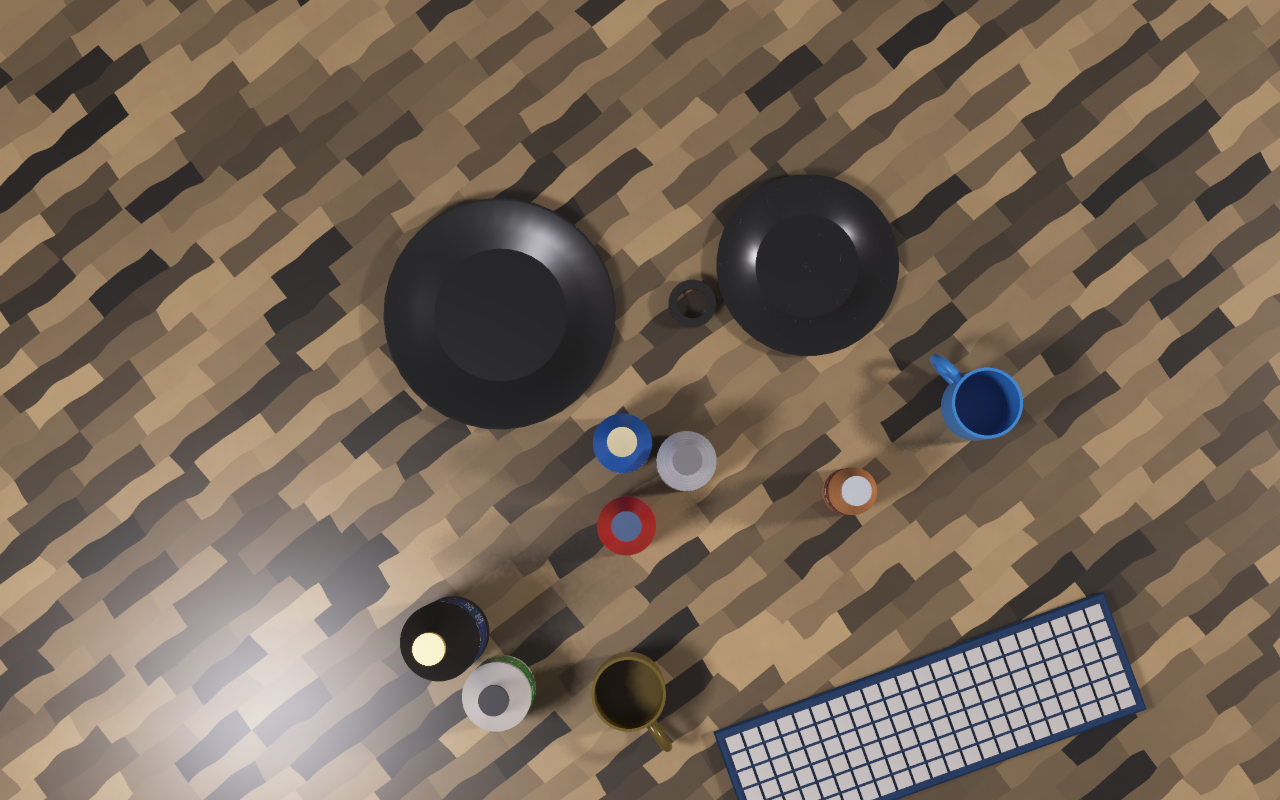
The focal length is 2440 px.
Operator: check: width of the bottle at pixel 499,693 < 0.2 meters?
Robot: Yep
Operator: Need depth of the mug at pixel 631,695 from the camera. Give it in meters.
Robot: 2.55
